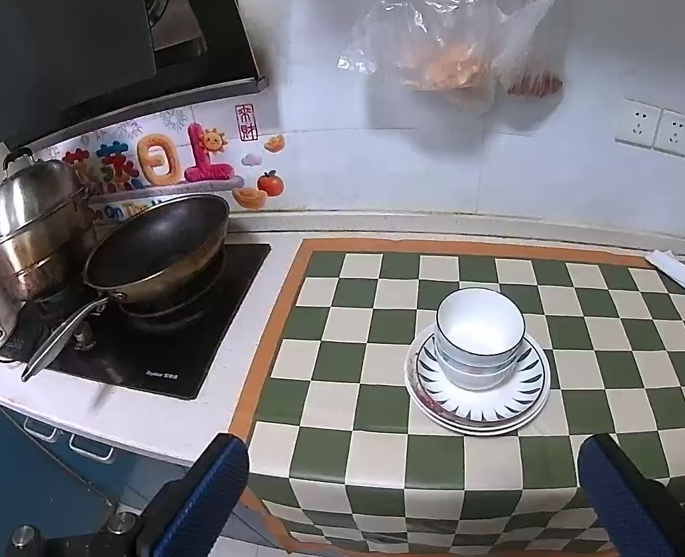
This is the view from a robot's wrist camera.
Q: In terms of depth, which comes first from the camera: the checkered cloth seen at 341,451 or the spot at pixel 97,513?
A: checkered cloth seen at 341,451
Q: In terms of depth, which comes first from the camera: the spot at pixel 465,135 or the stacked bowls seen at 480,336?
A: stacked bowls seen at 480,336
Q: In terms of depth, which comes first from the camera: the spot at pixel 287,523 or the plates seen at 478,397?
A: plates seen at 478,397
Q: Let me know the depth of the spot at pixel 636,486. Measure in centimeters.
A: 7
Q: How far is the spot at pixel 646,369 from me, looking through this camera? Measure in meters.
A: 0.53
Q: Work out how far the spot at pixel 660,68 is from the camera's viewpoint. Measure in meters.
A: 0.52
